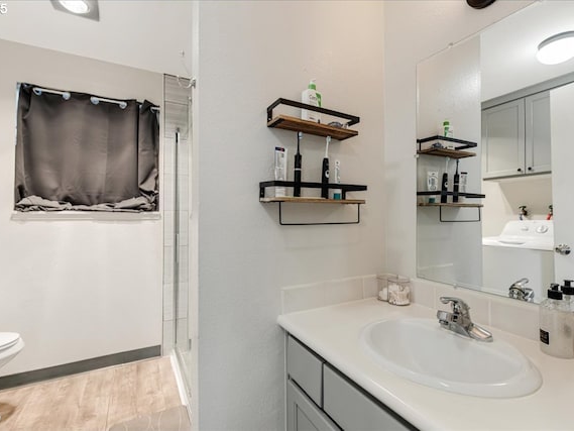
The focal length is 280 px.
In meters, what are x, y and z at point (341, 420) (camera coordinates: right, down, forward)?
(0.14, 0.54, 0.75)

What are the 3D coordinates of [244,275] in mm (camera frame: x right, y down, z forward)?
(-154, 215, 1017)

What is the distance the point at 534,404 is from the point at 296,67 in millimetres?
1213

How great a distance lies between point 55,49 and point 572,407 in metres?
3.00

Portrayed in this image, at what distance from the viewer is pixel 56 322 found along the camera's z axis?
1.95 m

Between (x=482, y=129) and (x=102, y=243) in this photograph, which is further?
(x=102, y=243)

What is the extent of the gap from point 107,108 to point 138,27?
0.71 meters

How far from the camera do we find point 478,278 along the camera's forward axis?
101 centimetres

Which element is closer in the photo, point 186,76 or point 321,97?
point 321,97

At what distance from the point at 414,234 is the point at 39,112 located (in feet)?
8.11

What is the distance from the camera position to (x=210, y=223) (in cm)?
96

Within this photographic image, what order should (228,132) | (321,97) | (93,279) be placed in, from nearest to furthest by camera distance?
(228,132) → (321,97) → (93,279)

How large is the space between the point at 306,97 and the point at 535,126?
29.2 inches

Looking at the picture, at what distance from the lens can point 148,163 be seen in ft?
7.30

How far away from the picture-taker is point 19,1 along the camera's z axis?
146cm

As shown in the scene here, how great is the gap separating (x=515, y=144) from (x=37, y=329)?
2.82m

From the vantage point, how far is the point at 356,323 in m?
0.99

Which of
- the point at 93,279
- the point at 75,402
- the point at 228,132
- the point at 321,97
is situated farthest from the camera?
the point at 93,279

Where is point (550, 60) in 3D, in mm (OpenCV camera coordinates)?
(784, -463, 853)

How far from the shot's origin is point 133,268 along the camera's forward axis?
2.18 m

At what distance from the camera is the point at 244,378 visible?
40.1 inches

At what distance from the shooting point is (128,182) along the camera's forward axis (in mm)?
2156

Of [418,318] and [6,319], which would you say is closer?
[418,318]
